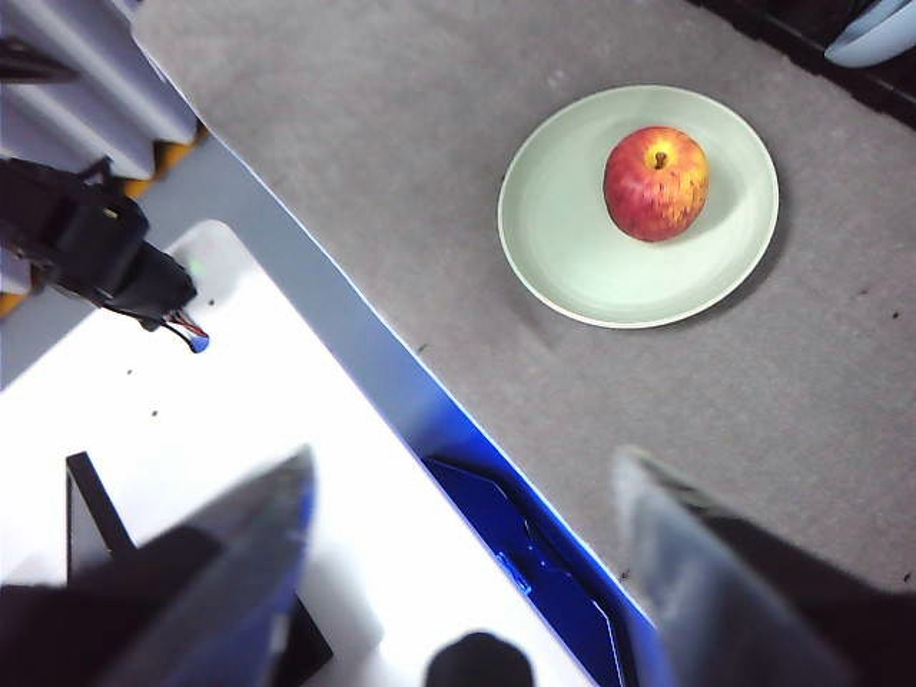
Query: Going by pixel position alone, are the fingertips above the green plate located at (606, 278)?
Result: No.
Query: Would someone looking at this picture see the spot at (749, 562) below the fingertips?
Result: Yes.
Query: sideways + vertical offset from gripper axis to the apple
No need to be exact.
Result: 12cm to the right and 2cm up, roughly.
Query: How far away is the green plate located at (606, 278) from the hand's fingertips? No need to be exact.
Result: About 37cm.
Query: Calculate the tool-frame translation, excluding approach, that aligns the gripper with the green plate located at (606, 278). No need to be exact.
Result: The gripper should go 10cm to the right and 6cm down.
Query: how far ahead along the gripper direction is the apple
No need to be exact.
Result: Approx. 32cm.
